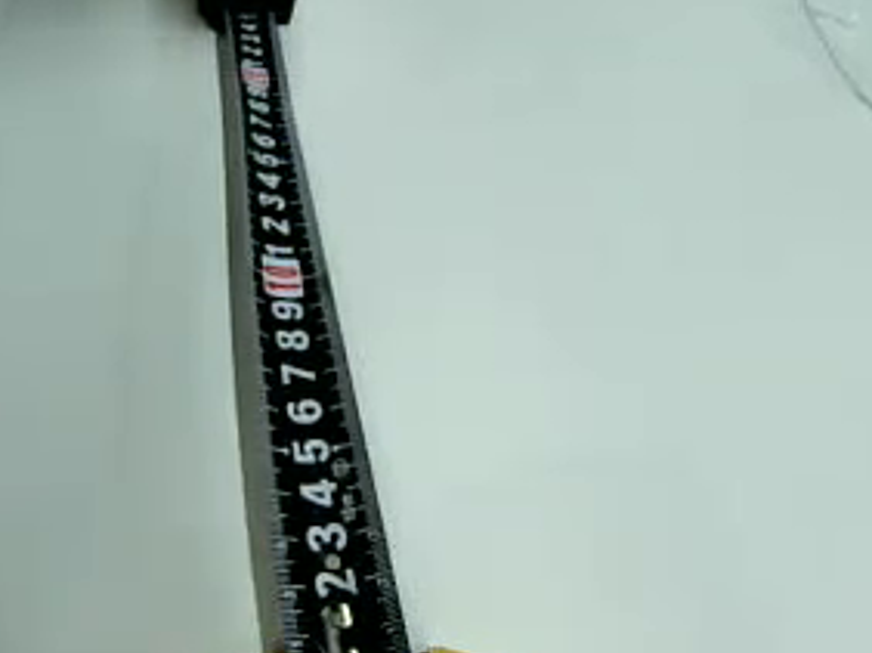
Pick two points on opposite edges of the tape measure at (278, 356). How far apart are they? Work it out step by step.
True size ≈ 2.7 cm
Opposite edges: (236, 366), (342, 343)
Apparent size = √((342 - 236)² + (366 - 343)²) = 108 px
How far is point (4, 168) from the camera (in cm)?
20.4
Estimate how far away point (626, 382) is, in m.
0.172
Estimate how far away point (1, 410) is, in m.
0.154
